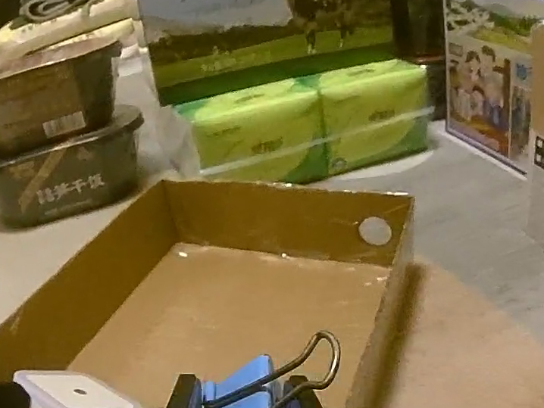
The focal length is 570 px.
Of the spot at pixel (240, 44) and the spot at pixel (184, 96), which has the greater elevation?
the spot at pixel (240, 44)
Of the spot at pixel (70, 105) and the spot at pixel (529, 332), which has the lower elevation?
the spot at pixel (529, 332)
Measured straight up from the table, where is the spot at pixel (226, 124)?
0.083 m
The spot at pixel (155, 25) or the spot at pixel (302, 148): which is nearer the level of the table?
the spot at pixel (302, 148)
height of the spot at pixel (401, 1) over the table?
0.155 m
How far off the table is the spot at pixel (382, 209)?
0.052 m
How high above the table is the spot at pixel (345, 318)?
0.000 m
